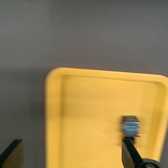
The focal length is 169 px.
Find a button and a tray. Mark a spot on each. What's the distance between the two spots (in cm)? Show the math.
Button: at (130, 126), depth ≈ 36.3 cm
Tray: at (70, 111), depth ≈ 39.7 cm
Gap in the image plane ≈ 13.5 cm
Depth gap = 39.7 - 36.3 = 3.4 cm
Straight-line distance = √(gap in the image plane² + depth gap²) = √(13.5² + 3.4²) = 13.9 cm
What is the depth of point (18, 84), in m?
0.391
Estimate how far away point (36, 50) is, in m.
0.366
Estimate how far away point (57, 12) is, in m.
0.342
